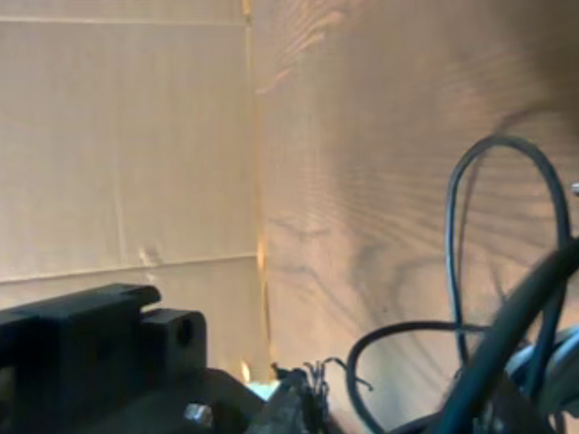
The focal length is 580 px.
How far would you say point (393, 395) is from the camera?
1.410 feet

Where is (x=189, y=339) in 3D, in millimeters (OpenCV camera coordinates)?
(-28, 35, 172)

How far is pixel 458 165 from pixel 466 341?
9.5 centimetres

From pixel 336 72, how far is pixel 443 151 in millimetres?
220

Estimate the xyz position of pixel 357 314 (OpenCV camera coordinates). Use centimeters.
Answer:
(6.0, 8.4, 49.9)

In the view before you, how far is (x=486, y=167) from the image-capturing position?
0.268 metres

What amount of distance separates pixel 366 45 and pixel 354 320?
234 millimetres

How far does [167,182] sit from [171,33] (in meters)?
0.238

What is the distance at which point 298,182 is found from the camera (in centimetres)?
69.4

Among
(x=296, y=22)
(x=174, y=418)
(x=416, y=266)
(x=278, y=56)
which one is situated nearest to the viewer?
(x=174, y=418)

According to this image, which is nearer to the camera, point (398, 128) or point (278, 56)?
point (398, 128)

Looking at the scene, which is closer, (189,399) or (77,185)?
(189,399)

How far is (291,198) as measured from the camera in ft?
2.418

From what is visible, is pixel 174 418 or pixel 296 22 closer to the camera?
pixel 174 418

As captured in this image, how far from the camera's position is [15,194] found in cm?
93.2

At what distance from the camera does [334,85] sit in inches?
20.16

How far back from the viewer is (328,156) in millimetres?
550

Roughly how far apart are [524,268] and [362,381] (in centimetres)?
28.7

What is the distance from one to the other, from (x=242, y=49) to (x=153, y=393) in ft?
2.885

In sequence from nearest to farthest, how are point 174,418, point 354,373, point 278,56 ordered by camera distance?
point 174,418
point 354,373
point 278,56

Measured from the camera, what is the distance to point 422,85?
33.3 cm

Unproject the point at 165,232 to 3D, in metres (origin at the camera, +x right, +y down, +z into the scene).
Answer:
(-0.192, 0.024, 0.971)

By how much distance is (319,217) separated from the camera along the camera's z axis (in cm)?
59.9
